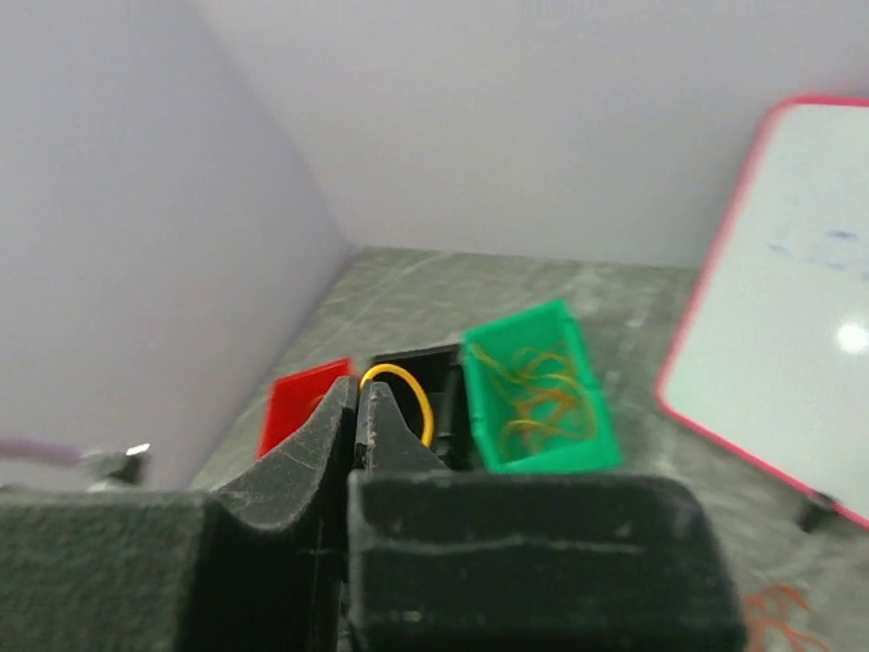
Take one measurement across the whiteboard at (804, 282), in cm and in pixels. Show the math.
True span ≈ 32.1 cm
Opposite edges: (804, 99), (804, 491)
Span in pixels = 491 - 99 = 392 px
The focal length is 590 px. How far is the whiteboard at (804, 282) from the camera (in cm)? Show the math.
Distance = focal length · true span / span in pixels = 590 · 32.1 / 392 = 48.3 cm
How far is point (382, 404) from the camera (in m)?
0.122
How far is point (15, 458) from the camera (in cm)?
68.7
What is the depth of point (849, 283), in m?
0.451
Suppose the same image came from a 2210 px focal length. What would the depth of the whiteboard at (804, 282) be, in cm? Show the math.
Distance = focal length · true span / span in pixels = 2210 · 32.1 / 392 = 181.0 cm
